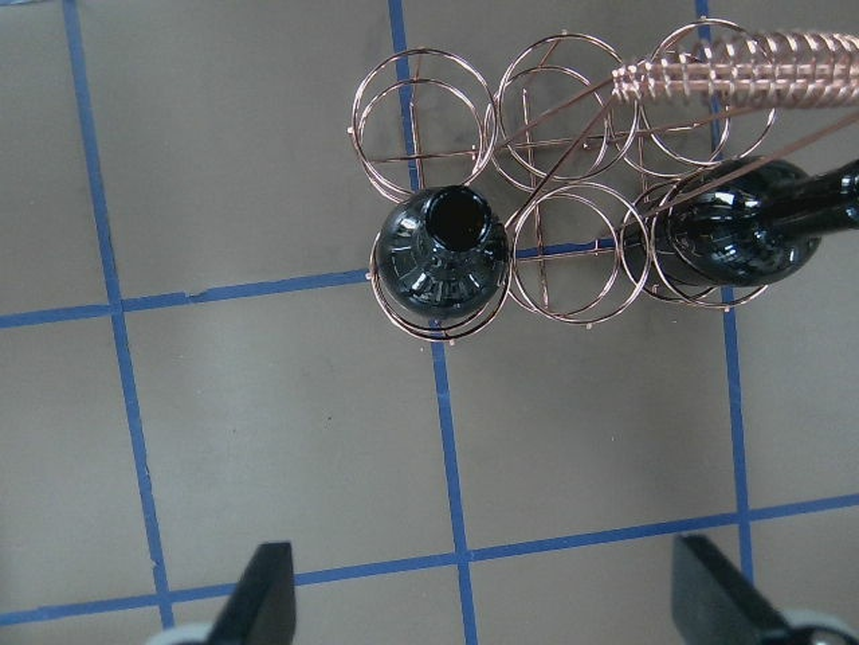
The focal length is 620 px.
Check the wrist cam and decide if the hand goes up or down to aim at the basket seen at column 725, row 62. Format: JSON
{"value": "up"}
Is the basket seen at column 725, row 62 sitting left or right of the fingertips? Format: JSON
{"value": "right"}
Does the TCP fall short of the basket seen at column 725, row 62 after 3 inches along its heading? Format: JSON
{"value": false}
